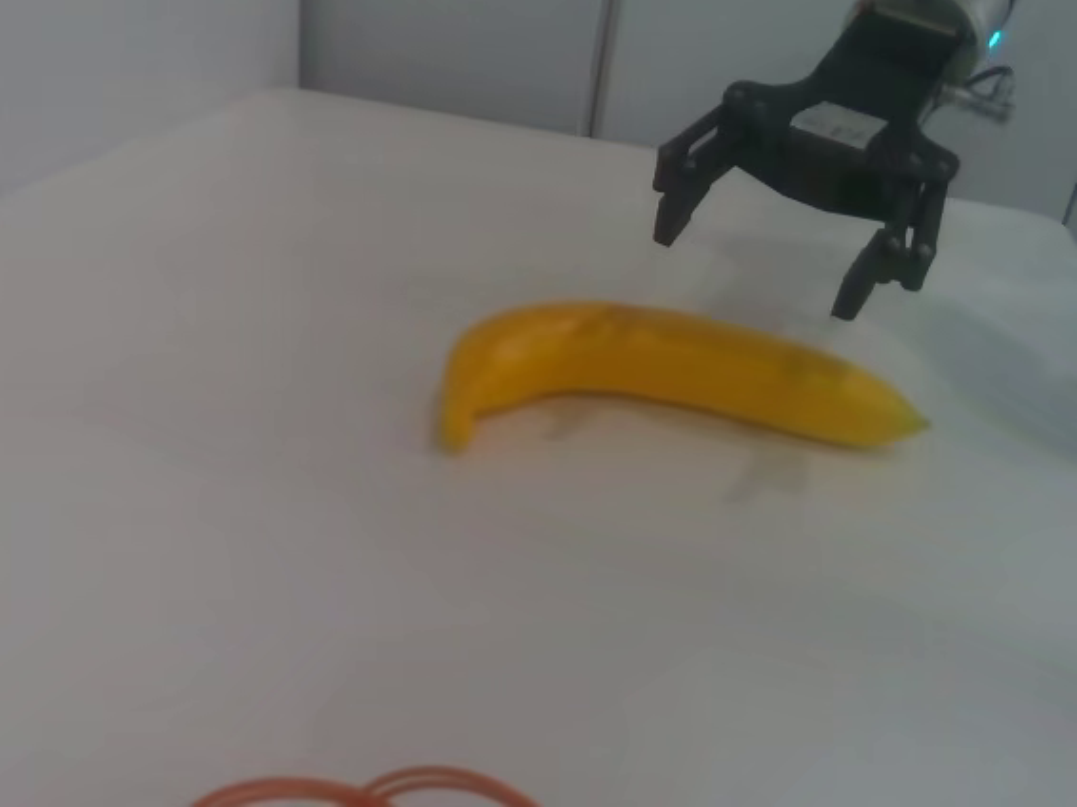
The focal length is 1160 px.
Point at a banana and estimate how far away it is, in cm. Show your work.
Pixel: (680, 370)
Edges: (442, 376), (872, 374)
Size in pixels = √((872 - 442)² + (376 - 374)²) = 430 px
Real size ≈ 16.9 cm
Distance = focal length × real size / size in pixels = 1160 × 16.9 / 430 = 45.6 cm
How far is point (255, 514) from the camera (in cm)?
38.8
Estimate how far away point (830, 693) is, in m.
0.330
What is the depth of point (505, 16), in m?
0.865
